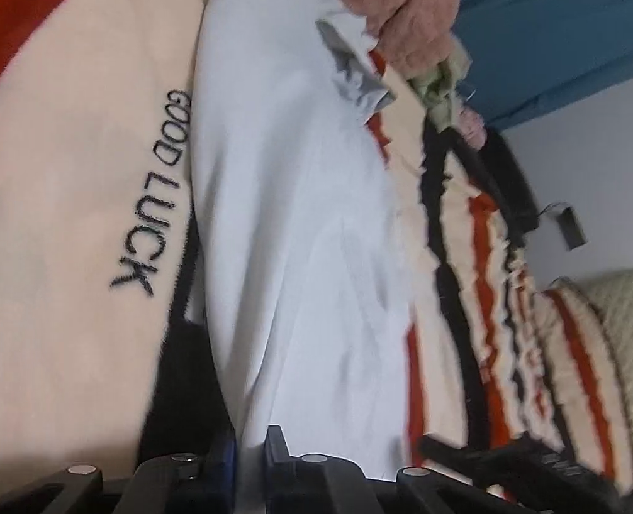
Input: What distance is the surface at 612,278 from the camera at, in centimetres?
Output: The depth is 145.9 centimetres.
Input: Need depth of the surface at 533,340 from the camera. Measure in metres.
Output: Looks like 1.096 metres.
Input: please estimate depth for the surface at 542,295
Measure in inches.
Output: The depth is 53.7 inches.
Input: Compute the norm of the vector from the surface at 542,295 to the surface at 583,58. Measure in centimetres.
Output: It comes to 129.0 centimetres.
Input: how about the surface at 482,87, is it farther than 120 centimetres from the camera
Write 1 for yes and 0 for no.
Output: 1
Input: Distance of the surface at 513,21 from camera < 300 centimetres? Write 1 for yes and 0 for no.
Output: 1
